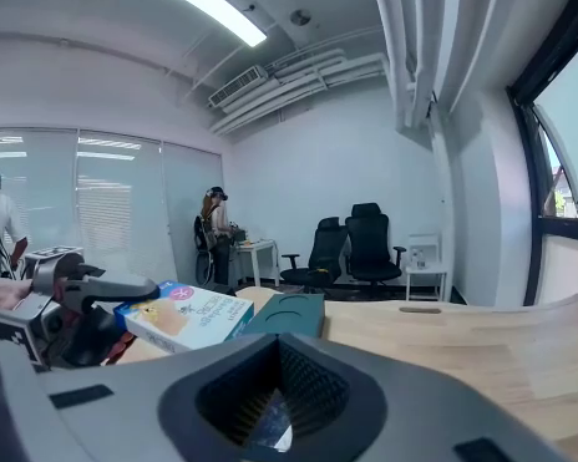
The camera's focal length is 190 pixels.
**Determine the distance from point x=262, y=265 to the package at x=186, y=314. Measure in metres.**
~3.11 metres

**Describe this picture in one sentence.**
A wide-angle view of a white-walled office shows a gripper beside boxes on a light wooden table, with two black office chairs and a person standing in the background.

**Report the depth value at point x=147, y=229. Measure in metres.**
~2.13 metres

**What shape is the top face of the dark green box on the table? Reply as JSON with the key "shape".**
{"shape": "rectangle"}

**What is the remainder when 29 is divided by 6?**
The remainder is 5.

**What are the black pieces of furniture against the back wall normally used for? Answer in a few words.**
Sitting on

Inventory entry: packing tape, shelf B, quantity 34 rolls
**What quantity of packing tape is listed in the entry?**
The entry lists 34 rolls of packing tape.

